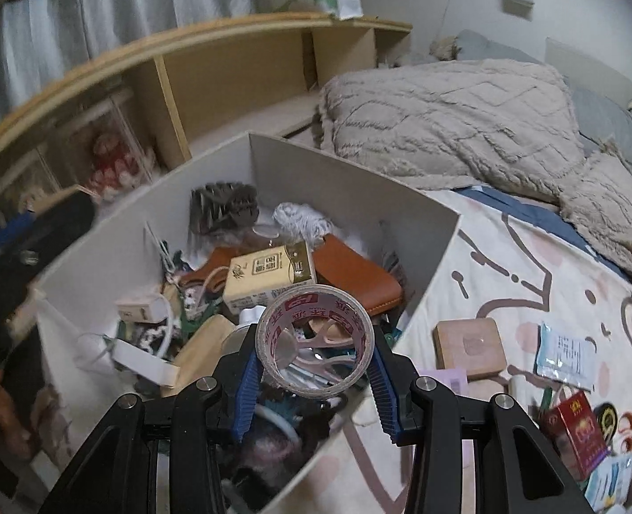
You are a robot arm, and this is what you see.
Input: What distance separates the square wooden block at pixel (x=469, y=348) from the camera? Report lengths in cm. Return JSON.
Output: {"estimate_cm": 23.1}
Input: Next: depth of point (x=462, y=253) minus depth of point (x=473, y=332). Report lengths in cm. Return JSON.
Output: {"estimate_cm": 8.3}
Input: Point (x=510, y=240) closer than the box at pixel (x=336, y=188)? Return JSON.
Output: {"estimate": false}
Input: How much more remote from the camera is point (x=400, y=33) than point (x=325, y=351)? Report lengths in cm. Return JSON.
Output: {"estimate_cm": 60.5}
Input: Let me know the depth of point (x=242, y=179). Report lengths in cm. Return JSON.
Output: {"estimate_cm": 33.6}
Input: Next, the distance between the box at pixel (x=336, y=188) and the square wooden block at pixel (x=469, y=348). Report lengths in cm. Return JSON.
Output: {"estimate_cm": 21.3}
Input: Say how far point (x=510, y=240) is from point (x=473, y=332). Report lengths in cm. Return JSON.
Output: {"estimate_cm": 18.3}
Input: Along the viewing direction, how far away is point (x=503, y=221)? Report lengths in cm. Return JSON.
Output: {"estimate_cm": 35.0}
